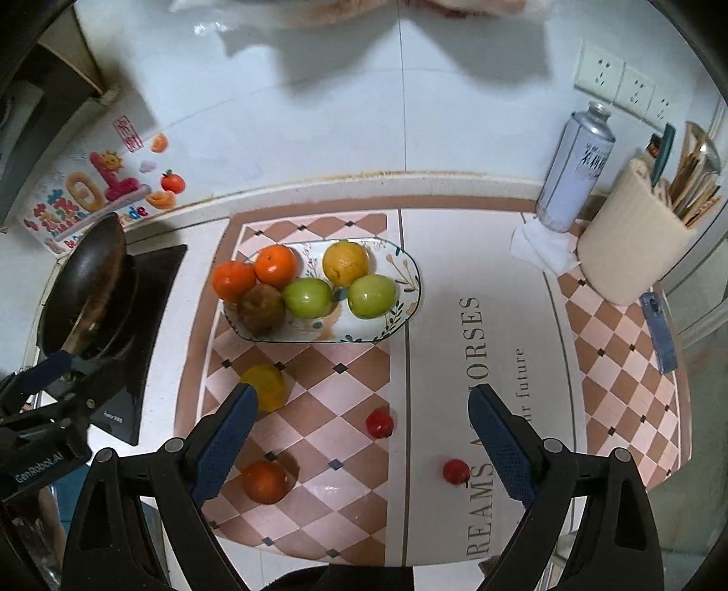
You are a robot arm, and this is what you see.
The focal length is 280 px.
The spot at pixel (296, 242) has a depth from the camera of 0.413 m.
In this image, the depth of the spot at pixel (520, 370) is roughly 0.316 m.
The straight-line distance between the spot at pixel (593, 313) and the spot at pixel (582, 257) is 0.098 m.
